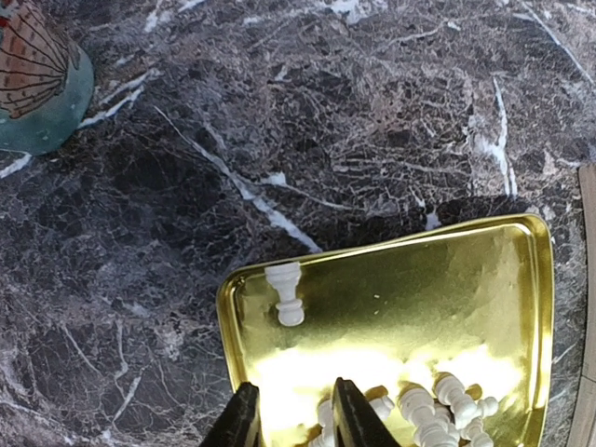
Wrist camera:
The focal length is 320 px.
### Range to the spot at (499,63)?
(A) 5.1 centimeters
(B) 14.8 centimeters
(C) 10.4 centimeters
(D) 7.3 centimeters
B

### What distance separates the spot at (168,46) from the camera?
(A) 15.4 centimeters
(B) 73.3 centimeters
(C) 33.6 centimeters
A

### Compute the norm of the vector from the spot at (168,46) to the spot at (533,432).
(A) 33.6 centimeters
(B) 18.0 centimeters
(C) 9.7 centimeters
A

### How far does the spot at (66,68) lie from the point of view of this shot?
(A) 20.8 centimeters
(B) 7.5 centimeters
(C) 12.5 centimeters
C

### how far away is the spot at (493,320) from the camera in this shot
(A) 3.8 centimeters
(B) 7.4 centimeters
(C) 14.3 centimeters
C

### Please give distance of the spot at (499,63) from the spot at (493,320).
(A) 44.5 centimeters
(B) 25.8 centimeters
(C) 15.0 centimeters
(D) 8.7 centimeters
C

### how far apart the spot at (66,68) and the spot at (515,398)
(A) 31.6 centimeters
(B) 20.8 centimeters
A

